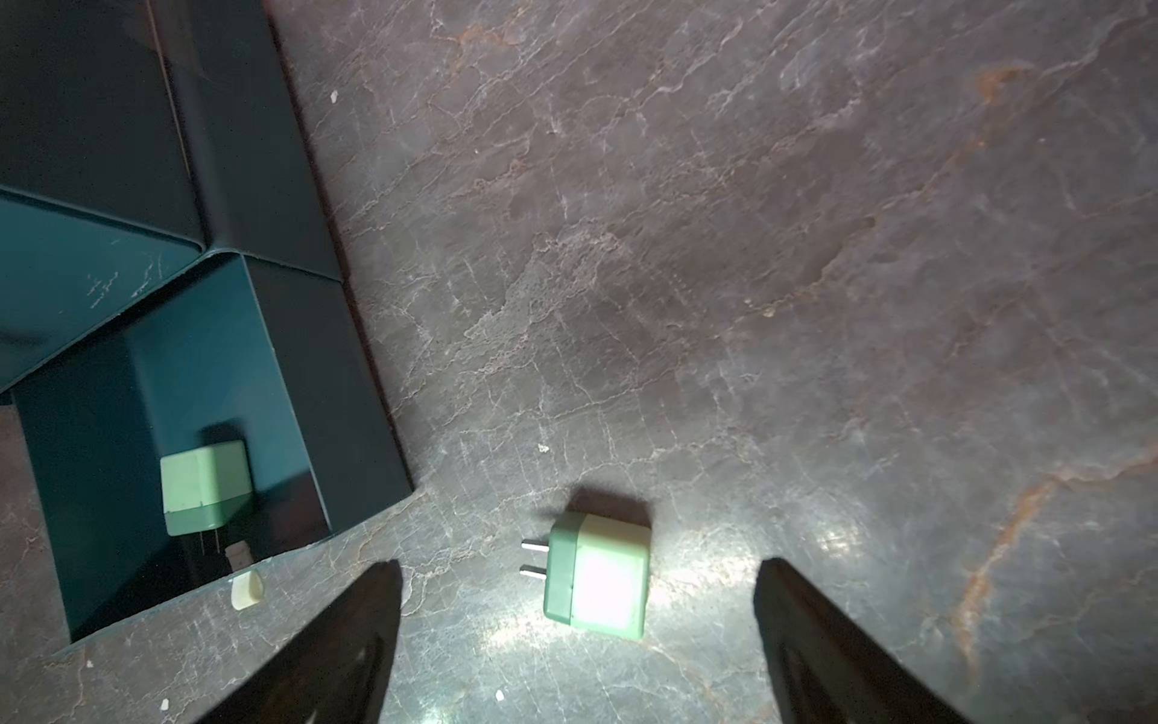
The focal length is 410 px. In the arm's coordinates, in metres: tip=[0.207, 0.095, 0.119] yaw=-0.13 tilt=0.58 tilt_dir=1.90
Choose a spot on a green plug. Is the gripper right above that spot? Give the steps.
Green plug: pixel (597, 549)
Spot straight below the gripper: (637, 477)
Error right in the image ≈ -0.014 m
Error up in the image ≈ -0.025 m
Image right, in the arm's axes = (cos(yaw), sin(yaw)) = (cos(-0.13), sin(-0.13)) = (0.992, -0.130)
Image up, in the arm's axes = (-sin(yaw), cos(yaw)) = (0.130, 0.992)
Move = error right × image right + error up × image up = -0.014 × (0.992, -0.130) + (-0.025) × (0.130, 0.992) = (-0.017, -0.023) m
Target = tip + move = (0.207, 0.095) + (-0.017, -0.023) = (0.190, 0.072) m
Length of the move = √((-0.017)² + (-0.023)²) = 0.029 m
Lined up (within 0.02 m)? 0.029 ≥ 0.02, so no
